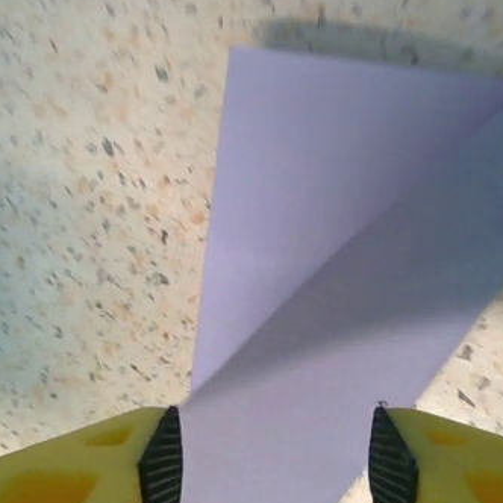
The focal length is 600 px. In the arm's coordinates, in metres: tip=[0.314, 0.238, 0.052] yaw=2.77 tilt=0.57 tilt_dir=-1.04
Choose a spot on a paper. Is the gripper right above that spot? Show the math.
Paper: at (384, 194)
Where the gripper would land: (366, 350)
Error right in the picture ≈ 0.004 m
Error up in the picture ≈ 0.035 m
Picture right, in the arm's axes = (cos(yaw), sin(yaw)) = (cos(2.77), sin(2.77)) = (-0.932, 0.363)
Picture up, in the arm's axes = (-sin(yaw), cos(yaw)) = (-0.363, -0.932)
Move = error right × picture right + error up × picture up = 0.004 × (-0.932, 0.363) + 0.035 × (-0.363, -0.932) = (-0.016, -0.031) m
Target = tip + move = (0.314, 0.238) + (-0.016, -0.031) = (0.298, 0.207) m
Distance to move = √((-0.016)² + (-0.031)²) = 0.035 m
Lined up (within 0.02 m)? 0.035 ≥ 0.02, so no
